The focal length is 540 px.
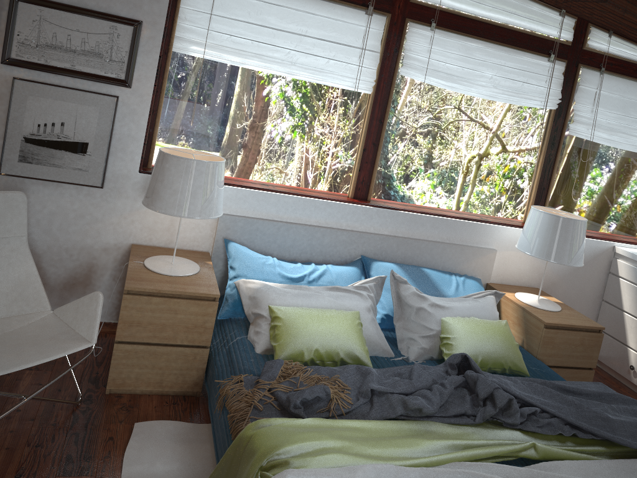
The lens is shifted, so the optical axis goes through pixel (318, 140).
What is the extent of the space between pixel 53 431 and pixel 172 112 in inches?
64.5

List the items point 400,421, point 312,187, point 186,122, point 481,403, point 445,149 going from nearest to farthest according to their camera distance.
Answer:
point 400,421, point 481,403, point 186,122, point 312,187, point 445,149

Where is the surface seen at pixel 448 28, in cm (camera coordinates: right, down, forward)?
(84, -72, 352)

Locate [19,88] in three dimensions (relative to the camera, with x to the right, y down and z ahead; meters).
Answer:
(-1.50, -0.26, 2.72)

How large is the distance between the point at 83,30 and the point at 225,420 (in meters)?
1.97

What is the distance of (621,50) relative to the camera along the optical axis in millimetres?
3868

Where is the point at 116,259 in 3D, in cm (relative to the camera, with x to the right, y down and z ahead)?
(-112, 66, 300)

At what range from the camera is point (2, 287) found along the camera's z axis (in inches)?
95.1

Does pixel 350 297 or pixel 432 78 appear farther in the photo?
pixel 432 78

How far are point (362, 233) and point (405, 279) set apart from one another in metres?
0.44

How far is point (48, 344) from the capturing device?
220 cm

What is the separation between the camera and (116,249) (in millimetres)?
2991

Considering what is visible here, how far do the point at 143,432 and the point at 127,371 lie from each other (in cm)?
32

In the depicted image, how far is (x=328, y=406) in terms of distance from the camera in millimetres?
2081

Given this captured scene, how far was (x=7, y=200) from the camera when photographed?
2.49m

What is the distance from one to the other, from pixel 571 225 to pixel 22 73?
3161mm

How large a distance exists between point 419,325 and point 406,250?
2.15ft

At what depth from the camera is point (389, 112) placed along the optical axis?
137 inches

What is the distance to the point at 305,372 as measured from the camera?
2.28m

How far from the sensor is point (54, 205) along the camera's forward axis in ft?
9.43

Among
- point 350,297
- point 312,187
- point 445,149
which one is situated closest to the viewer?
point 350,297

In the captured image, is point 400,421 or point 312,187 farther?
point 312,187
